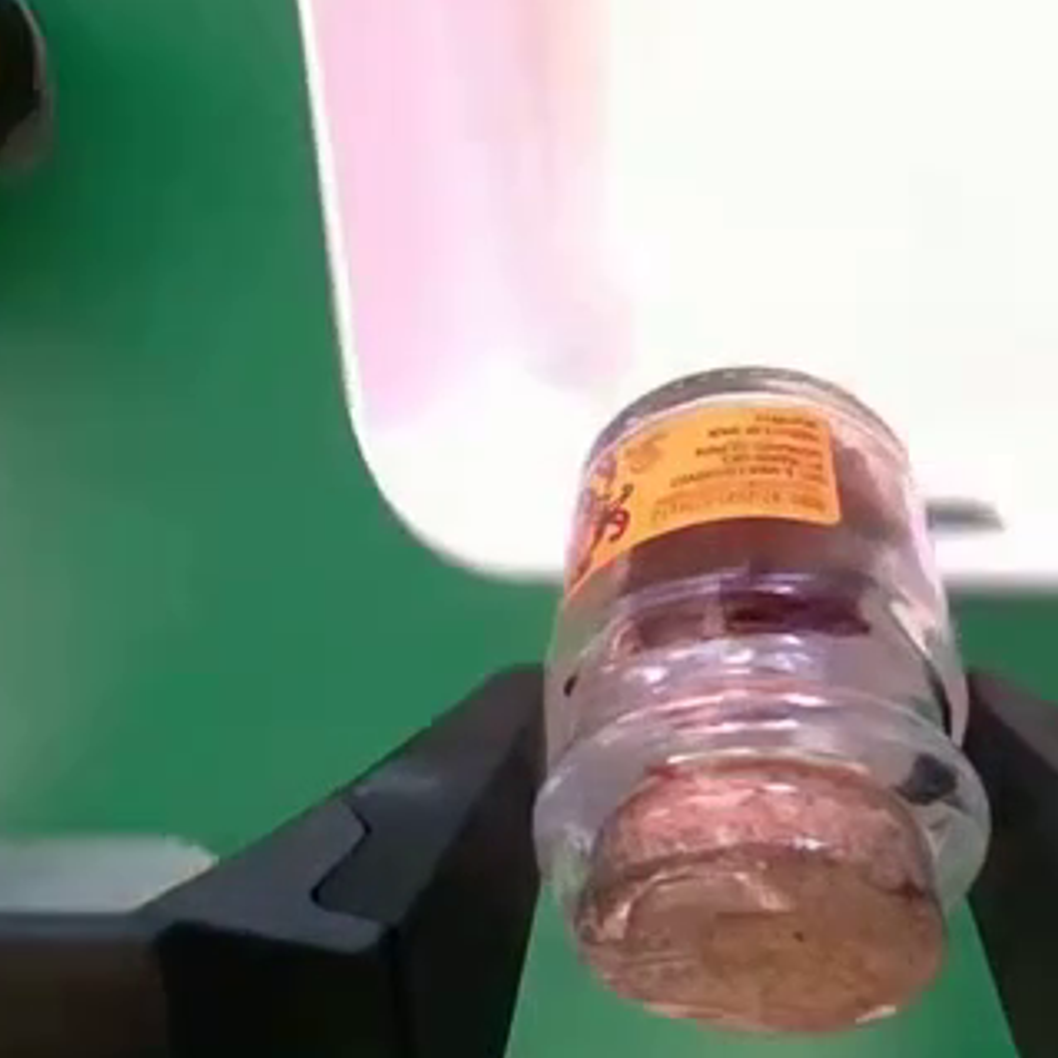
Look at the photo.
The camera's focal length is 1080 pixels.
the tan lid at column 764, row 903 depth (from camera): 8 cm
